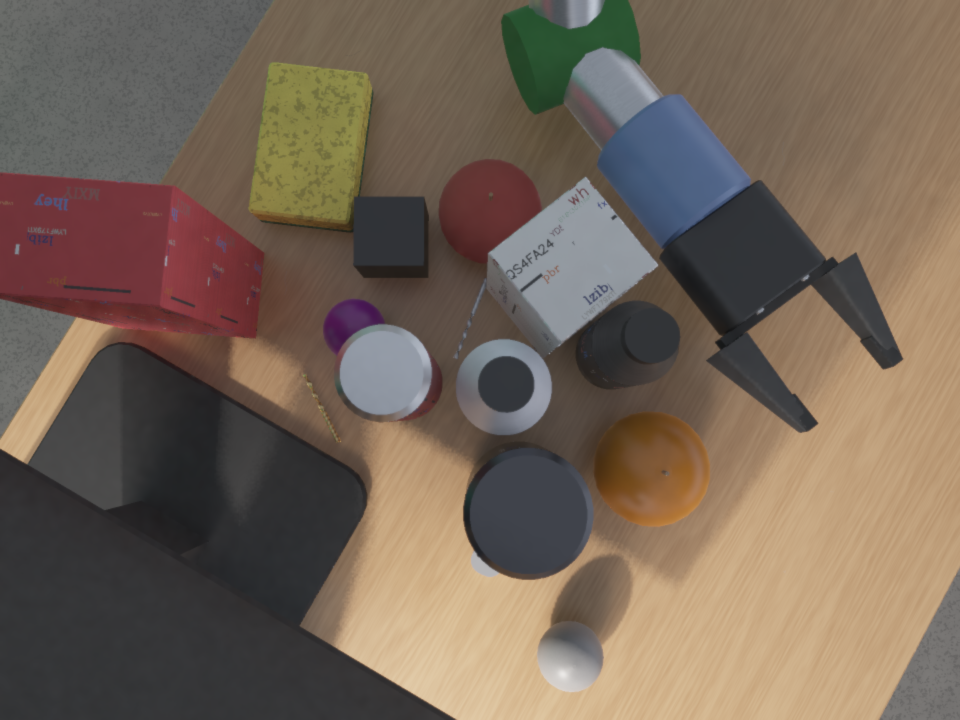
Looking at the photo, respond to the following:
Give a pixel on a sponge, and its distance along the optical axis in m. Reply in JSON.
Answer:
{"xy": [311, 147], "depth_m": 0.527}

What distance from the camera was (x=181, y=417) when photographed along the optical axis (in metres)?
0.53

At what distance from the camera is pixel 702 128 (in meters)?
0.45

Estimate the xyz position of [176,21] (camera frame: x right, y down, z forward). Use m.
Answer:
(-0.506, -0.564, 1.277)

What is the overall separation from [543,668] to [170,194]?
0.36 metres

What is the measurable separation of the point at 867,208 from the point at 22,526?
567 mm

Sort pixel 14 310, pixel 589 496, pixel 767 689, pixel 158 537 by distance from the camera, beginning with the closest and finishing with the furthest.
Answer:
pixel 589 496
pixel 158 537
pixel 767 689
pixel 14 310

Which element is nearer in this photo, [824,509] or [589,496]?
[589,496]

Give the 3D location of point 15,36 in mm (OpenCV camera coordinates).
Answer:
(-773, -538, 1275)

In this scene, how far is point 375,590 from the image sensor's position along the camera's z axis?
0.53 m

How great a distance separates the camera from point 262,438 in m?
0.53

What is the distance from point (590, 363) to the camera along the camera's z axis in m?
0.49

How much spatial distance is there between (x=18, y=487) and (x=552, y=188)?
1.261ft

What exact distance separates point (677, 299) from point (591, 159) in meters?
0.12

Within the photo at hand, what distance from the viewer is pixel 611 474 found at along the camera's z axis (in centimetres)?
48.3

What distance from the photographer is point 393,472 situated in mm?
540

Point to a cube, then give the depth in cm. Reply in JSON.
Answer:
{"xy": [391, 236], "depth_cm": 50.5}

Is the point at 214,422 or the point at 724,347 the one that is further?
the point at 214,422

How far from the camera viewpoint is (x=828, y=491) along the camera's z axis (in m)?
0.54
